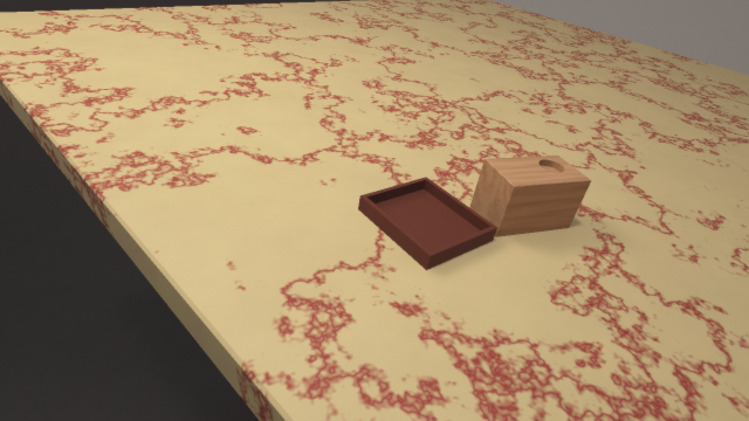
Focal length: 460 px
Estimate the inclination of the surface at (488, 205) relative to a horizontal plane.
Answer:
90 deg.
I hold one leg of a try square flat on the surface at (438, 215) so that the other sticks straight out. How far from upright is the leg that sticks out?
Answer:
0 deg.
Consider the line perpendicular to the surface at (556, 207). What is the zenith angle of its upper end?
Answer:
90 deg.
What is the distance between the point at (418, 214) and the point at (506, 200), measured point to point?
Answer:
0.07 m.
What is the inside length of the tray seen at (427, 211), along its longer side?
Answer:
0.07 m.
